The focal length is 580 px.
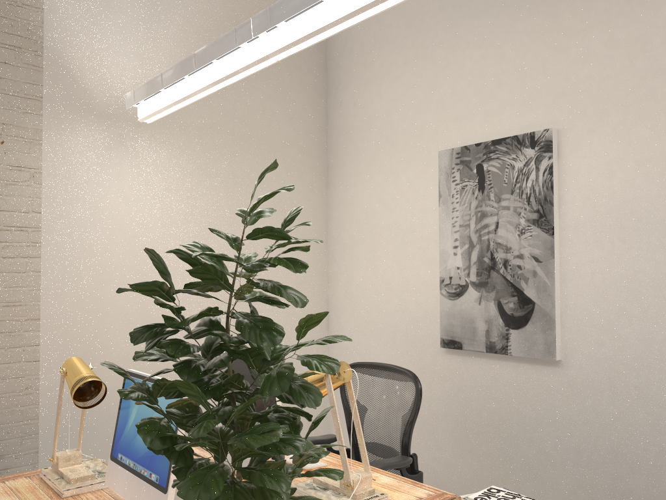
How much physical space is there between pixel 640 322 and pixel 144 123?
9.35ft

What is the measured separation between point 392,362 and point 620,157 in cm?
186

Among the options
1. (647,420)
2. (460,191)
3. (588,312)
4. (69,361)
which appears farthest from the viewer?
(460,191)

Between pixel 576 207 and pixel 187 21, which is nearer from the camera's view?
pixel 576 207

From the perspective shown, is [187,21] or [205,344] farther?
[187,21]

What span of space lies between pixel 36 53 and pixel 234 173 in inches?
51.2

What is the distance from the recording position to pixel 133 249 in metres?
3.33

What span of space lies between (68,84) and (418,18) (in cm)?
214

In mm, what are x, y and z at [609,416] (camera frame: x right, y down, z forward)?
(1319, 751, 2755)

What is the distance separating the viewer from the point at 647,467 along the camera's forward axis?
2624 millimetres

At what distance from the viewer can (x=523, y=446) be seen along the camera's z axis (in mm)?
3085

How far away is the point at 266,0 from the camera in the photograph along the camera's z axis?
4.00 metres

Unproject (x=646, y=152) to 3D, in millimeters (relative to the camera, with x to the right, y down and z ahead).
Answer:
(1442, -491, 2650)

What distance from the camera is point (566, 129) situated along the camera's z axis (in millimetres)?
2938

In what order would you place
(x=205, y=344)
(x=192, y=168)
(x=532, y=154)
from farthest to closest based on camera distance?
(x=192, y=168) → (x=532, y=154) → (x=205, y=344)

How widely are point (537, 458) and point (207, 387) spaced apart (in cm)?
244

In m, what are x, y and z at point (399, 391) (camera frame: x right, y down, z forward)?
(0.34, 0.69, 3.00)

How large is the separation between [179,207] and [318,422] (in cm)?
255

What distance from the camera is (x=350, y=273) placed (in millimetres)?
4122

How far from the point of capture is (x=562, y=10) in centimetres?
296

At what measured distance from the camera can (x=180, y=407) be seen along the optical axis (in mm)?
1247

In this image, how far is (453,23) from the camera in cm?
348

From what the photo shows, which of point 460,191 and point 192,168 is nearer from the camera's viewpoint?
point 460,191
